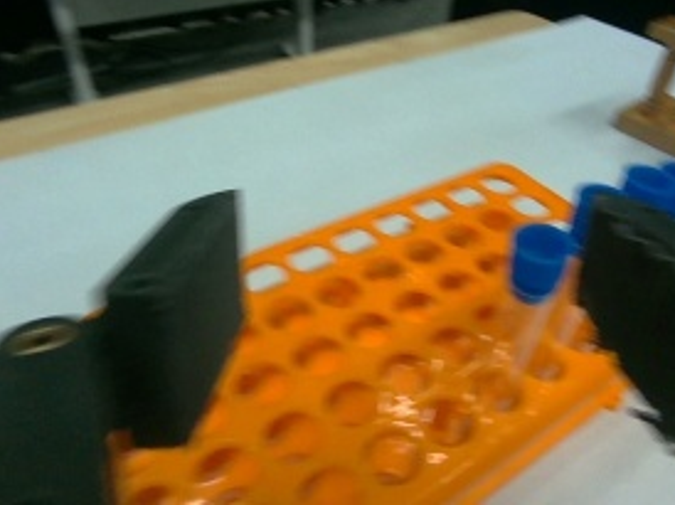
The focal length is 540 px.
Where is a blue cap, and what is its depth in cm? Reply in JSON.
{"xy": [540, 240], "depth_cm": 14.6}
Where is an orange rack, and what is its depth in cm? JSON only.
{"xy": [375, 410], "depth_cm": 17.8}
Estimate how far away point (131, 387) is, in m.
0.068
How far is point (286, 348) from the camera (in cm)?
19.4
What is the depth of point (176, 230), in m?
0.081
